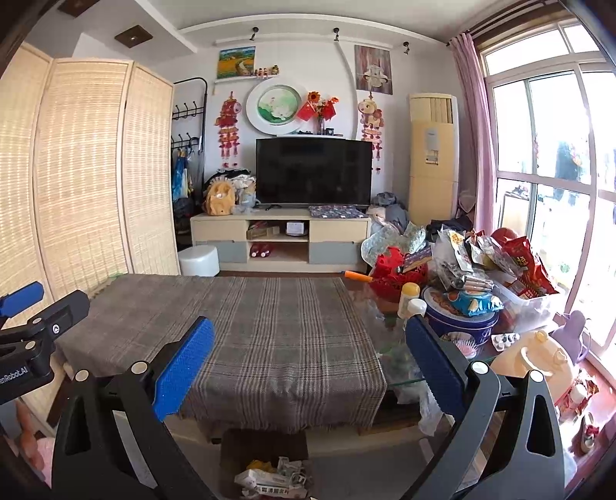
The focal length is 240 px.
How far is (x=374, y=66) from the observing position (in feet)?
6.13

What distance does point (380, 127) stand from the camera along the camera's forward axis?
6.866 feet

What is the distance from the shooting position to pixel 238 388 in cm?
38.7

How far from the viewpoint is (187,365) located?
0.08 m

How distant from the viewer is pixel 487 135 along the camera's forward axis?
1358 mm

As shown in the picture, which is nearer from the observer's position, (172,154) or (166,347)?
(166,347)

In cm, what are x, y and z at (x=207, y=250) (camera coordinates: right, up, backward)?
(-76.7, 2.1, -171.1)

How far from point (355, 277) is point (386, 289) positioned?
0.371 ft

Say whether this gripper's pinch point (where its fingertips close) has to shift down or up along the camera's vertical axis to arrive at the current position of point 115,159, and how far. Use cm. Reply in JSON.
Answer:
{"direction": "up", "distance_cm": 47.9}

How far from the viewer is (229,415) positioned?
0.41 m

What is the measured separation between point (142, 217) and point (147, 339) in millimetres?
854

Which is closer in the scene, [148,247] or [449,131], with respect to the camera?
[148,247]

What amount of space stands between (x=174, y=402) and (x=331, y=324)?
0.57 metres

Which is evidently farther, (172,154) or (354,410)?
(172,154)

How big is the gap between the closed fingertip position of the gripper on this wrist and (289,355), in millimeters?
408

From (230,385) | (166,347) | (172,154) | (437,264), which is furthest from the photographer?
(172,154)

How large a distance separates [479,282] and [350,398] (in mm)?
446

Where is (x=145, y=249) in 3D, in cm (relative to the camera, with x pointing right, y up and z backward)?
(-89.8, 2.2, -109.8)

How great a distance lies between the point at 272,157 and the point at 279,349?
6.332 feet

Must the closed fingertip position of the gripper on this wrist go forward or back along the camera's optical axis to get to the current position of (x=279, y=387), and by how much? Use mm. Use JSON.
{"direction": "forward", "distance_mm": 269}

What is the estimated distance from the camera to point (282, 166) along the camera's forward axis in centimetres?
209.3

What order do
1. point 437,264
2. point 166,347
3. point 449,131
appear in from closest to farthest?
point 166,347 → point 437,264 → point 449,131

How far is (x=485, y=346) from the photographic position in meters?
0.46

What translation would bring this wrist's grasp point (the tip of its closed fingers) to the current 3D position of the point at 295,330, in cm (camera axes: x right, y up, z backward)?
(-3.2, -16.1, -45.0)

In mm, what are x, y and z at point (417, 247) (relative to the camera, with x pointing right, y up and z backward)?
(841, 45, -1674)

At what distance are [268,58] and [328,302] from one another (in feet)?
8.24

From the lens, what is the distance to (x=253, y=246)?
2.03m
